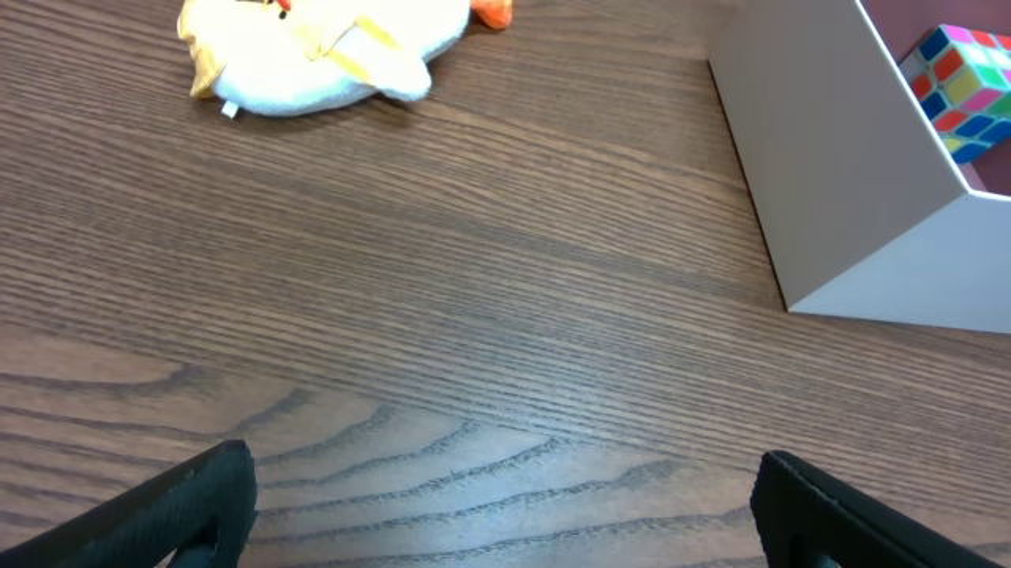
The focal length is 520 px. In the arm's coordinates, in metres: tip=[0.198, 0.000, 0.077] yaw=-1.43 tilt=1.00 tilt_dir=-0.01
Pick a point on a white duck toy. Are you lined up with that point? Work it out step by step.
White duck toy: at (293, 56)
Where the gripper would land if lowered straight down: (444, 516)
Offset right in the picture ≈ -0.080 m
Offset up in the picture ≈ 0.171 m
Picture right, in the arm's axes = (cos(yaw), sin(yaw)) = (cos(-1.43), sin(-1.43)) = (0.140, -0.990)
Picture up, in the arm's axes = (-sin(yaw), cos(yaw)) = (0.990, 0.140)
Move = offset right · picture right + offset up · picture up = -0.080 · (0.140, -0.990) + 0.171 · (0.990, 0.140) = (0.158, 0.103) m
Goal = tip + move = (0.198, 0.000) + (0.158, 0.103) = (0.356, 0.103) m
Length of the move = √(0.158² + 0.103²) = 0.189 m
Lined up (within 0.02 m)? 0.189 ≥ 0.02, so no
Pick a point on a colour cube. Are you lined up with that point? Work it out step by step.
Colour cube: at (956, 70)
Where the gripper would land if lowered straight down: (444, 516)
Offset right in the picture ≈ 0.279 m
Offset up in the picture ≈ 0.244 m
Picture right, in the arm's axes = (cos(yaw), sin(yaw)) = (cos(-1.43), sin(-1.43)) = (0.140, -0.990)
Picture up, in the arm's axes = (-sin(yaw), cos(yaw)) = (0.990, 0.140)
Move = offset right · picture right + offset up · picture up = 0.279 · (0.140, -0.990) + 0.244 · (0.990, 0.140) = (0.281, -0.242) m
Goal = tip + move = (0.198, 0.000) + (0.281, -0.242) = (0.479, -0.242) m
Length of the move = √(0.281² + (-0.242)²) = 0.371 m
Lined up (within 0.02 m)? 0.371 ≥ 0.02, so no
